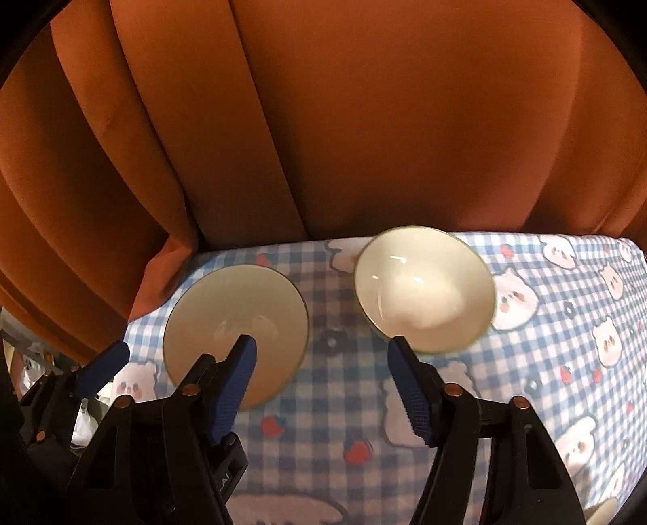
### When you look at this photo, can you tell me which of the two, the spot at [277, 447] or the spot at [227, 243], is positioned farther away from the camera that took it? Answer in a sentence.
Of the spot at [277, 447] and the spot at [227, 243], the one with the larger depth is the spot at [227, 243].

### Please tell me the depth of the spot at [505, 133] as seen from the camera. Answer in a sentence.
The range from the camera to the spot at [505, 133] is 6.8 inches.

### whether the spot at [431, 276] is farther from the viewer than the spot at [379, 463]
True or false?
true

